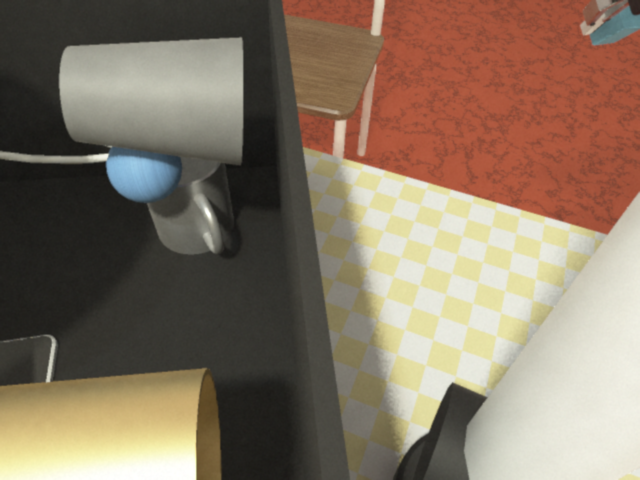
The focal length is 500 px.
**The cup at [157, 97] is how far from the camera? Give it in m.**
About 0.315 metres from the camera.

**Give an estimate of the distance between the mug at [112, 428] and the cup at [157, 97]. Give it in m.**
Close to 0.202 metres.

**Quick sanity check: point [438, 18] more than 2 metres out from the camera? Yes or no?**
yes

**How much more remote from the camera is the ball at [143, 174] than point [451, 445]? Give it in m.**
About 0.114 metres further away.

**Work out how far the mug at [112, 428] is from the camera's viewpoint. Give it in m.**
Close to 0.203 metres.

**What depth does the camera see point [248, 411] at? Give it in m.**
0.396 metres, roughly.

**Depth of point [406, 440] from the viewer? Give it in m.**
Close to 0.389 metres.

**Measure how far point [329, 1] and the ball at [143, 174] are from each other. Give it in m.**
Somewhere around 2.469 metres.

